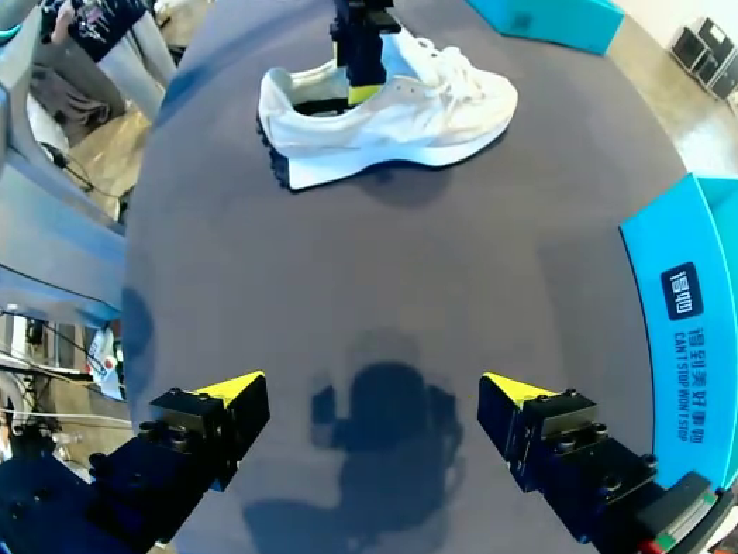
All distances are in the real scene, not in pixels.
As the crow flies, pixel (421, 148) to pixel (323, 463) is 31.9 centimeters.
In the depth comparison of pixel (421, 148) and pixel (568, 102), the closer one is pixel (421, 148).
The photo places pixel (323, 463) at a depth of 23.5 centimeters.
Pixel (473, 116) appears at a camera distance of 25.3 centimeters.
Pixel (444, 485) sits 22.2 centimeters from the camera.
